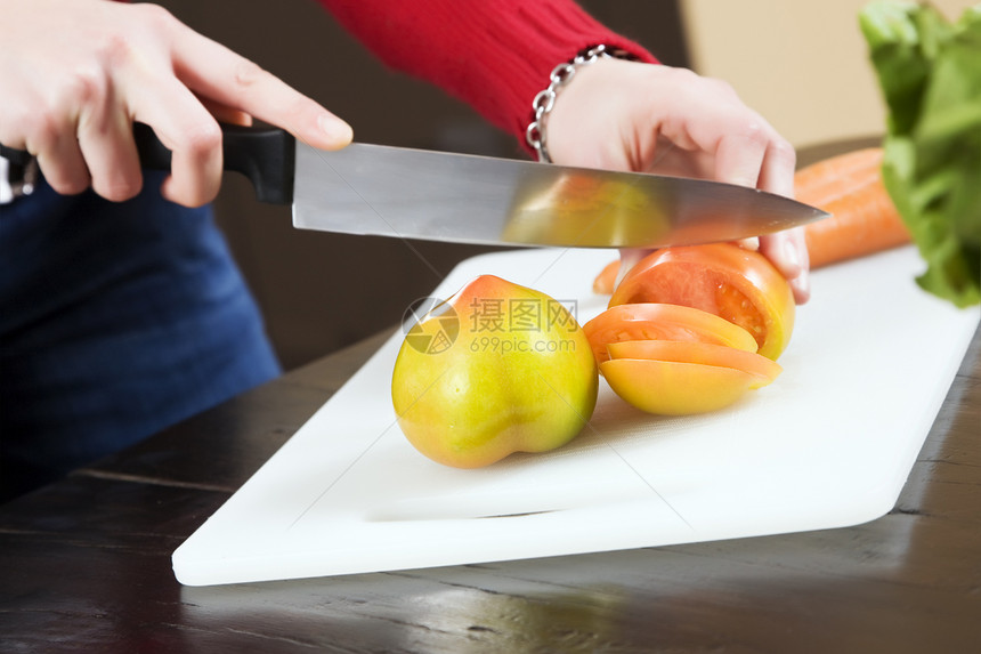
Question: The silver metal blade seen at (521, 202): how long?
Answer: 20.1 cm.

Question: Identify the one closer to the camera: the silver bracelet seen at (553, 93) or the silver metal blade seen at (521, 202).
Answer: The silver metal blade.

